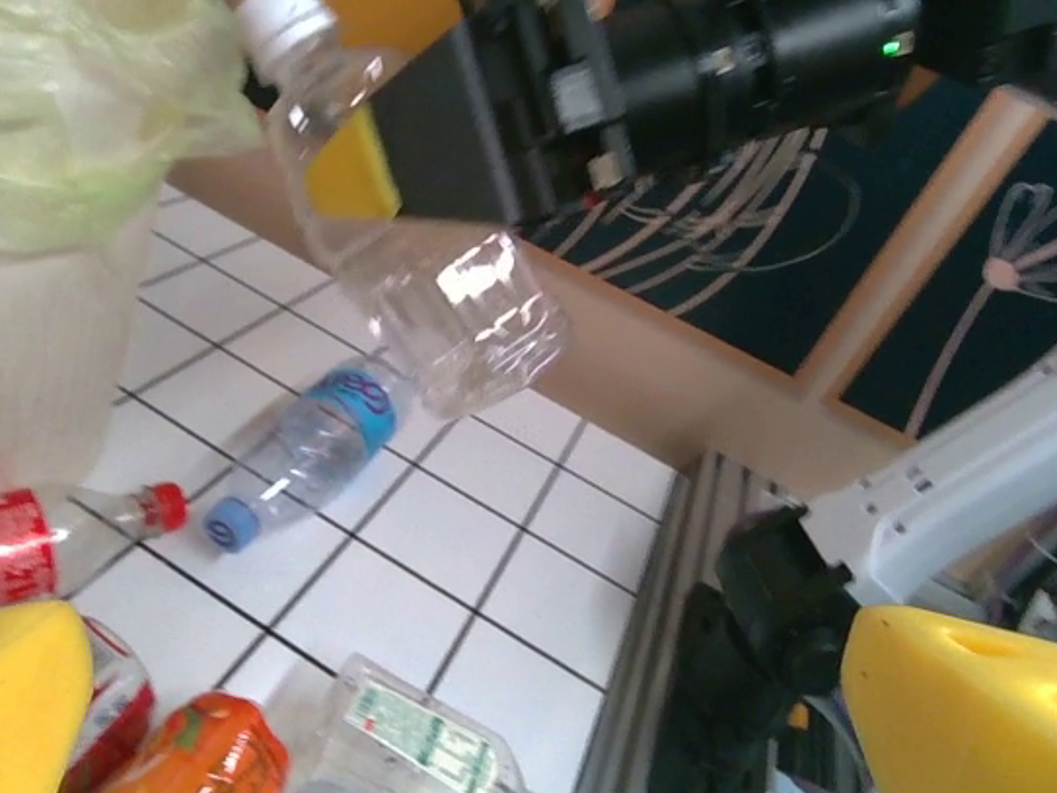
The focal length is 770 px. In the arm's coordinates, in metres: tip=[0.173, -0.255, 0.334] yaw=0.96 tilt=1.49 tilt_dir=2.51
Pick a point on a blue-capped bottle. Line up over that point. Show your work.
Blue-capped bottle: pixel (328, 435)
Spot straight below the gripper: below the image
Offset right in the image ≈ -0.008 m
Offset up in the image ≈ 0.359 m
Image right, in the arm's axes = (cos(yaw), sin(yaw)) = (cos(0.96), sin(0.96)) = (0.574, 0.819)
Image up, in the arm's axes = (-sin(yaw), cos(yaw)) = (-0.819, 0.574)
Move = offset right × image right + offset up × image up = -0.008 × (0.574, 0.819) + 0.359 × (-0.819, 0.574) = (-0.299, 0.200) m
Goal = tip + move = (0.173, -0.255) + (-0.299, 0.200) = (-0.126, -0.055) m
Distance to move = √((-0.299)² + 0.200²) = 0.360 m
Lined up already (within 0.02 m)? 0.360 ≥ 0.02, so no
